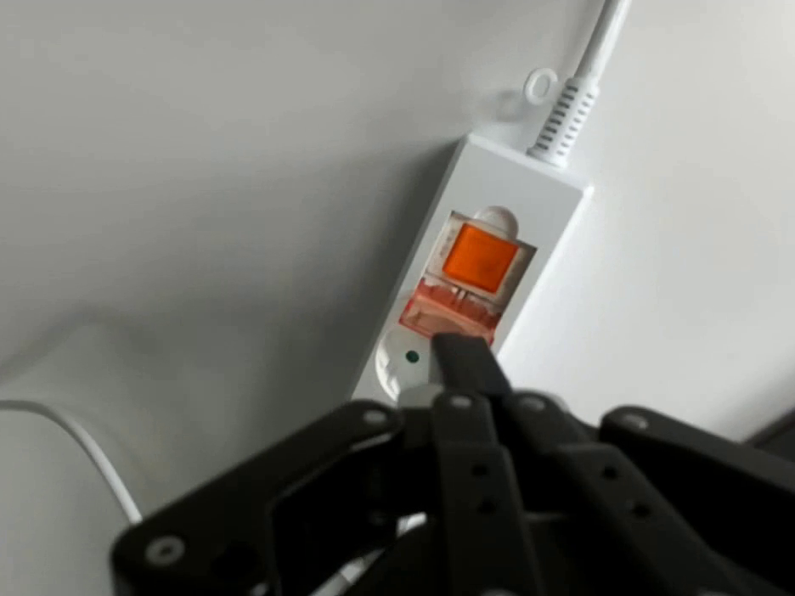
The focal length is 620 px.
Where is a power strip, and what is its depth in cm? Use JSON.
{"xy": [506, 206], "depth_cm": 23.1}
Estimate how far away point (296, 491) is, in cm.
9.8
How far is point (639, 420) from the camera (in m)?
0.120
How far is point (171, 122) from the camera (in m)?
0.281
